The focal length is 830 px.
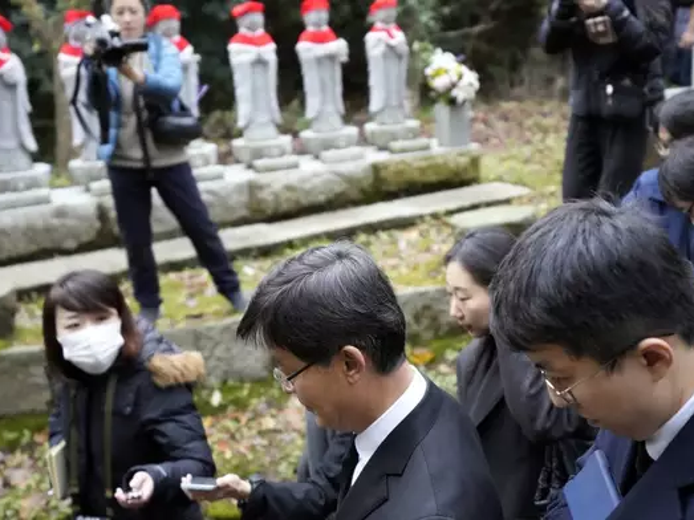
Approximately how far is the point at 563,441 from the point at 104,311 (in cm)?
146

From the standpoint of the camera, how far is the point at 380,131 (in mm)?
7171

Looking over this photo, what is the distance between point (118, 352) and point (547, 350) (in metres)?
1.73

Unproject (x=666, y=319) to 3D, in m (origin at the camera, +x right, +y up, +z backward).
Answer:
(0.46, -0.08, -1.19)

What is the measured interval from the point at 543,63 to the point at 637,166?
9.96 meters

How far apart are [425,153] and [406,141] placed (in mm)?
191

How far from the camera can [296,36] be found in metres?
12.6

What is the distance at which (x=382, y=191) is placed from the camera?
689 cm

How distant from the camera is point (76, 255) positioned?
19.4 feet

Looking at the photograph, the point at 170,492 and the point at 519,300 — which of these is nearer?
the point at 519,300

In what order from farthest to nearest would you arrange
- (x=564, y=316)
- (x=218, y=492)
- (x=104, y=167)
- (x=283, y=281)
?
(x=104, y=167)
(x=218, y=492)
(x=283, y=281)
(x=564, y=316)

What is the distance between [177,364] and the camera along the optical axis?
8.66 ft

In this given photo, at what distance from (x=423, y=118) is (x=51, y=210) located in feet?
23.0

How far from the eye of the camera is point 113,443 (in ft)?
8.59

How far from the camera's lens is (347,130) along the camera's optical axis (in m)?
6.94

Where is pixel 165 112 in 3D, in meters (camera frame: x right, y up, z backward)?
(-0.97, 0.79, -4.42)

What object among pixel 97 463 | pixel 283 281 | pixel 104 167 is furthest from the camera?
pixel 104 167

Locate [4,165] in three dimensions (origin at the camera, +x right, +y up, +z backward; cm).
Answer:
(-239, 66, -575)

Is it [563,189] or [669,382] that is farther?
[563,189]

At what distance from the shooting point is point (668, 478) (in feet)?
3.91

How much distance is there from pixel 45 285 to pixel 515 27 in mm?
10763

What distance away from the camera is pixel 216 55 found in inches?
453
